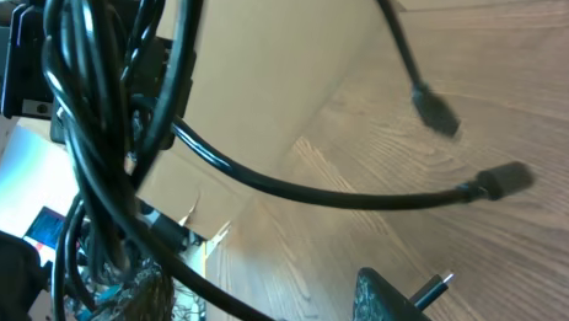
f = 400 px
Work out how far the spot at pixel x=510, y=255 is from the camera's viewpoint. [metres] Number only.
0.398
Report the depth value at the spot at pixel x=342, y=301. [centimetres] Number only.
55.5
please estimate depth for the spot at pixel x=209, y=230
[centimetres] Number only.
106.4
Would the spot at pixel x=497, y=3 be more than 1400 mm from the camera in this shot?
No.
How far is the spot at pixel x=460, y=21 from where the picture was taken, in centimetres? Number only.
70.5
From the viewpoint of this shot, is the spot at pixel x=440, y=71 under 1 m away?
Yes.
